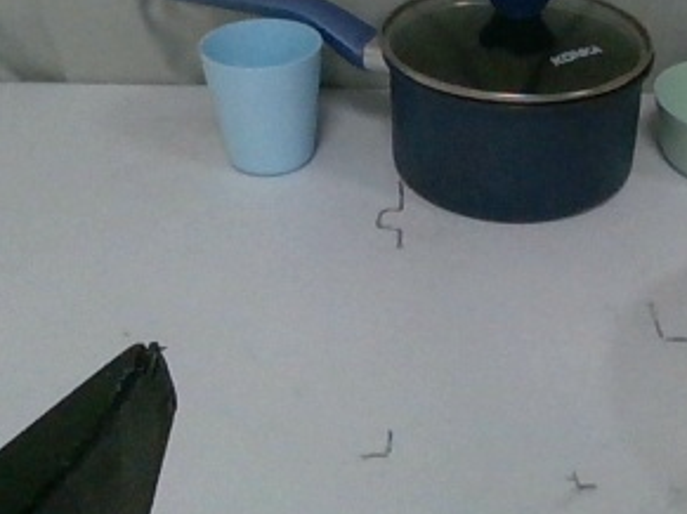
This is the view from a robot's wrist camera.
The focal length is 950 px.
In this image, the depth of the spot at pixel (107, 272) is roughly 553 millimetres.
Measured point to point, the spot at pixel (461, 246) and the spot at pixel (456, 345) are 85 millimetres apart.
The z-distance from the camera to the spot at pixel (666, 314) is 496 millimetres.
